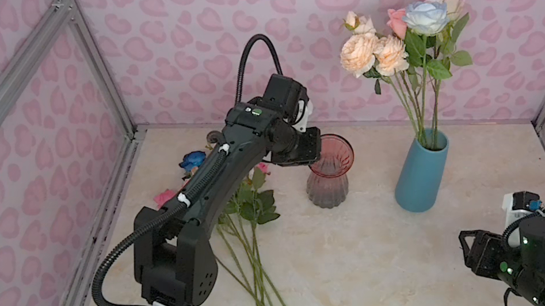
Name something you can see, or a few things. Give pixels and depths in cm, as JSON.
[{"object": "teal ceramic vase", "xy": [417, 190], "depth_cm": 103.4}, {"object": "pale blue rose stem", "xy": [426, 19], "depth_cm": 73.2}]
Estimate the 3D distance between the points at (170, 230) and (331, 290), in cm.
45.7
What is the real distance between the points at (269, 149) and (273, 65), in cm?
22.2
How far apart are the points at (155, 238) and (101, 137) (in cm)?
68.7
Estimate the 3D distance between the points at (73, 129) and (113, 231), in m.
0.260
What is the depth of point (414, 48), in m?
0.787
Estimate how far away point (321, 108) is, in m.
1.223
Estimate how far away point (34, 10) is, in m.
0.873
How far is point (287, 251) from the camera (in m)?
0.976
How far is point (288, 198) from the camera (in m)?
1.075
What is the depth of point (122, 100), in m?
1.195
